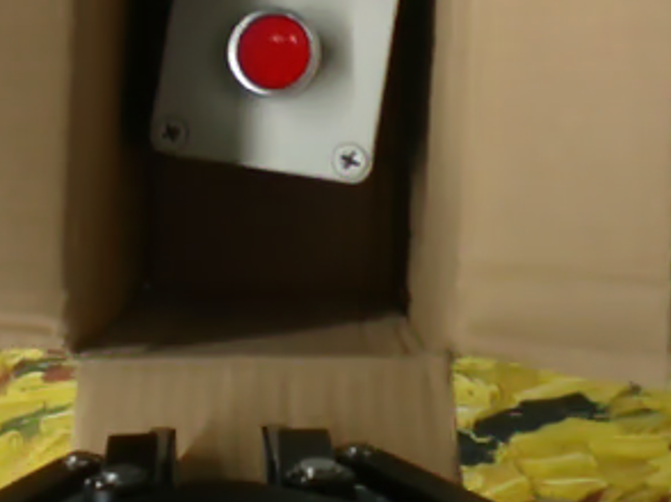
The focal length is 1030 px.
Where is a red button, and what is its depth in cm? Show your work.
Location: (272, 46)
Edges: (229, 57), (313, 47)
Size in the image = sqrt((313 - 229)^2 + (57 - 47)^2) = 85 px
True size ≈ 2.6 cm
Depth = focal length * true size / size in the image = 1030 * 2.6 / 85 = 31.5 cm
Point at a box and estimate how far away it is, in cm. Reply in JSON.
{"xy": [259, 297], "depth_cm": 39.7}
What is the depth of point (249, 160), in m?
0.333
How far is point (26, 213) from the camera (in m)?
0.279
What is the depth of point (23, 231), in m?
0.279
